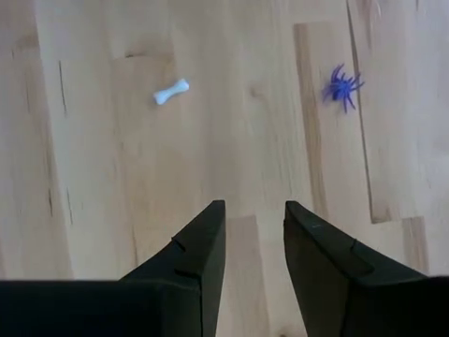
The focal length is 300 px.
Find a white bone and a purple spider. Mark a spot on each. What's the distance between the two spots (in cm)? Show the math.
White bone: at (181, 87), depth ~ 21.1 cm
Purple spider: at (340, 87), depth ~ 22.3 cm
Gap in the image plane ~ 11.6 cm
Depth gap = 22.3 - 21.1 = 1.2 cm
Total distance = sqrt(gap in the image plane**2 + depth gap**2) = sqrt(11.6**2 + 1.2**2) = 11.7 cm
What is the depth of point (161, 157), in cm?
21.3
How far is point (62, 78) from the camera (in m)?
0.205
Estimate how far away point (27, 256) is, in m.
0.206
